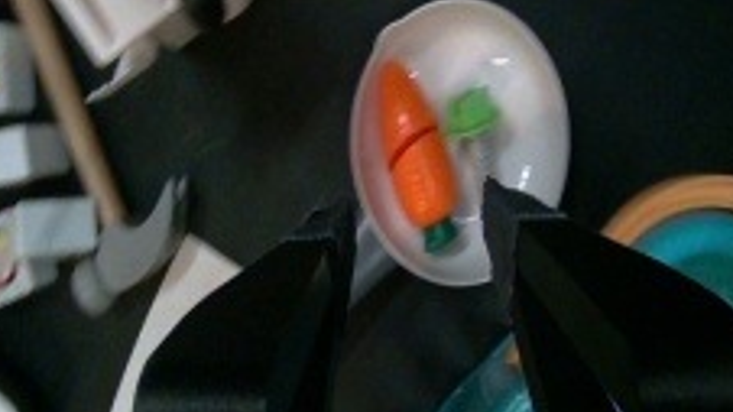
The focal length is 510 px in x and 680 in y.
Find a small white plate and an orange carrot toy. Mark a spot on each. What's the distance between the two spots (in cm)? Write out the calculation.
Small white plate: pixel (458, 43), depth ≈ 28.7 cm
Orange carrot toy: pixel (416, 157), depth ≈ 27.2 cm
Difference across the image ≈ 5.4 cm
Depth difference = 28.7 - 27.2 = 1.5 cm
Straight-line distance = sqrt(difference across the image^2 + depth difference^2) = sqrt(5.4^2 + 1.5^2) = 5.6 cm
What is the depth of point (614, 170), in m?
0.29
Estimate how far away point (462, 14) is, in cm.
27.9
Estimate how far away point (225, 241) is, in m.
0.30
